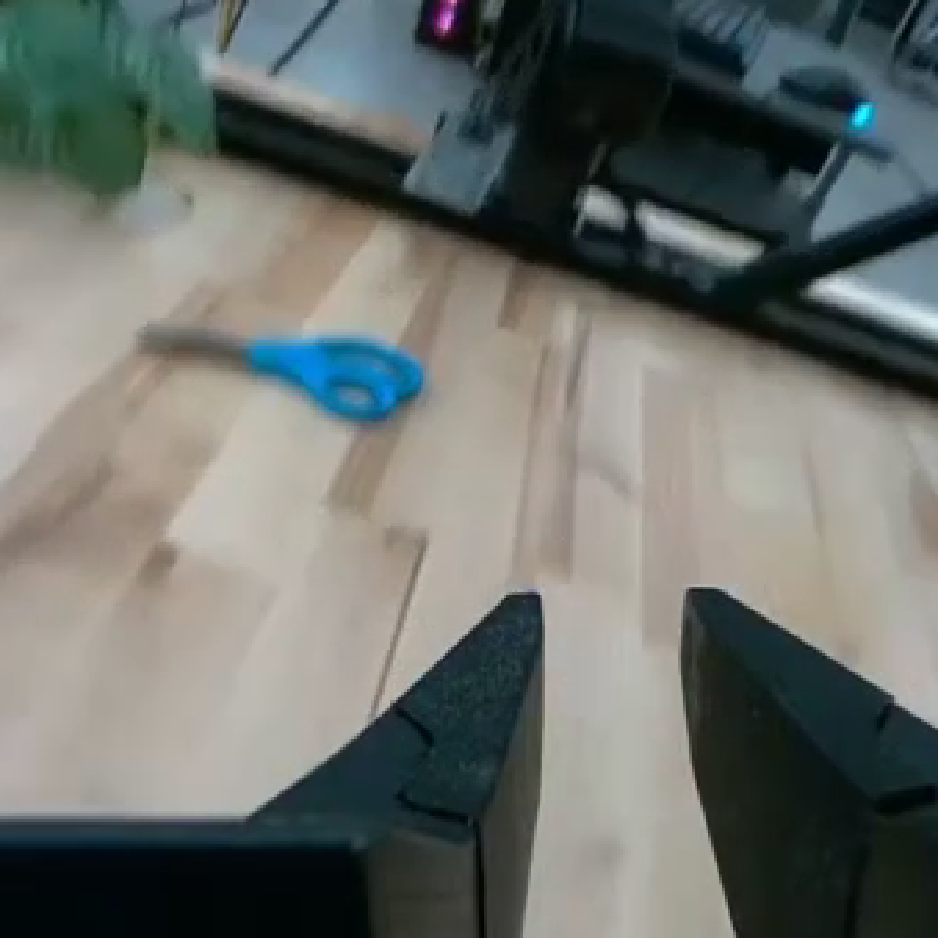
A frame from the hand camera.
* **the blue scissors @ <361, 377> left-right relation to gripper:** Left
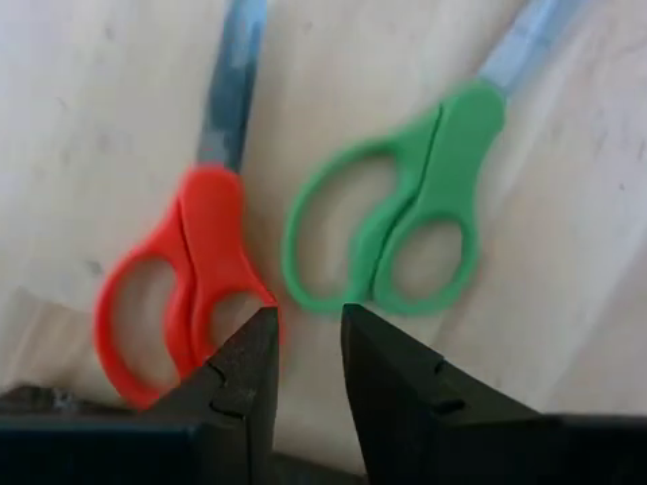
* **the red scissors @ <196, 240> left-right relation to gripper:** Left
